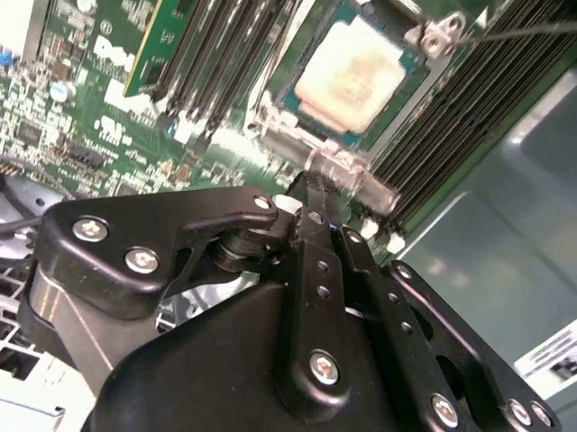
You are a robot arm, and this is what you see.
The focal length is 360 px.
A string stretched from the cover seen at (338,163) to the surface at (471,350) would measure 122 mm.
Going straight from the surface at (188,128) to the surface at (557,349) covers 177 mm.
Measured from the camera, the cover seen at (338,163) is 196 mm away.
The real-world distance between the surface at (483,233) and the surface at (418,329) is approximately 116 mm.
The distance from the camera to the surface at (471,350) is 95 mm.
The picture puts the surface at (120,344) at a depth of 63 mm.
